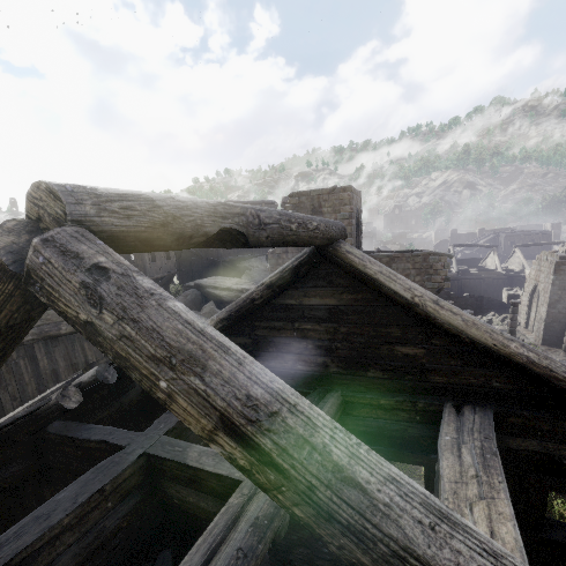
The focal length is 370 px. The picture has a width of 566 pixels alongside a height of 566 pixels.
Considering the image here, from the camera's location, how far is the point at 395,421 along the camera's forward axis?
5984 mm

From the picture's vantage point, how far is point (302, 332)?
21.4 feet

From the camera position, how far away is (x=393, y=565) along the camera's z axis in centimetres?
130

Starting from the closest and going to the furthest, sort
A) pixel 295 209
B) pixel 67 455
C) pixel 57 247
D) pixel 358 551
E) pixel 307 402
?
1. pixel 358 551
2. pixel 307 402
3. pixel 57 247
4. pixel 67 455
5. pixel 295 209

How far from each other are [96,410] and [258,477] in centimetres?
673

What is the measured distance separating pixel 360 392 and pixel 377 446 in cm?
104

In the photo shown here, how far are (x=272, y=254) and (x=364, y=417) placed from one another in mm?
21411

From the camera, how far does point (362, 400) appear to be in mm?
6085

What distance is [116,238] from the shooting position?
232 cm

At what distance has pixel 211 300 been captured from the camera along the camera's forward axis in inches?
1025

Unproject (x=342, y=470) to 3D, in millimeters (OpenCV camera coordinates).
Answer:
(233, 740, 1417)

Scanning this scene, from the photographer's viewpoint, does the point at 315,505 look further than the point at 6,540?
No

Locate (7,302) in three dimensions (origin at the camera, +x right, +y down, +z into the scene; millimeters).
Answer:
(-1544, 106, 1958)

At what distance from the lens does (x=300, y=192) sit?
25.8 m

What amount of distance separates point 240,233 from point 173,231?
3.13ft

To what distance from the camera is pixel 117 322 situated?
1650 mm

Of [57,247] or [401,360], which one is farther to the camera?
[401,360]

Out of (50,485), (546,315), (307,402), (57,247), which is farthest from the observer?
(546,315)

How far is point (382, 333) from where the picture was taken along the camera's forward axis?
6.02m

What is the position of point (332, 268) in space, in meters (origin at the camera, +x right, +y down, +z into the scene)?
(0.79, -0.22, 6.24)

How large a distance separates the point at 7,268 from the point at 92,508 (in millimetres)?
3522

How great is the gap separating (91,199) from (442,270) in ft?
83.4

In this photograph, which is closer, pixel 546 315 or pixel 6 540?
pixel 6 540
